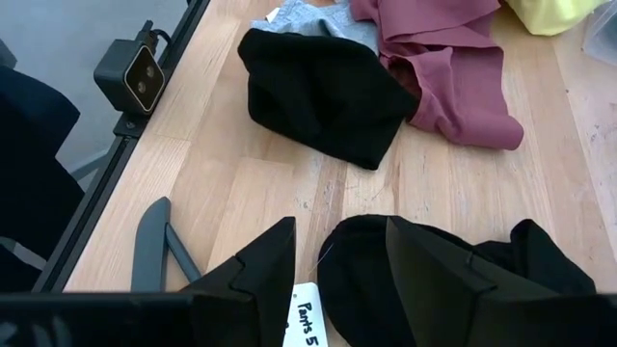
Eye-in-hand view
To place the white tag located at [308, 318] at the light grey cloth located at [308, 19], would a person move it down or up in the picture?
up
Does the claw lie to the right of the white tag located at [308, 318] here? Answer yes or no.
yes
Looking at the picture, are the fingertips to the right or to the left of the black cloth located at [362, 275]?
left
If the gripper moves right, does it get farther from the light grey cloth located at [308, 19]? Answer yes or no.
yes
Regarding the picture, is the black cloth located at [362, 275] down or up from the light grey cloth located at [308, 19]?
down
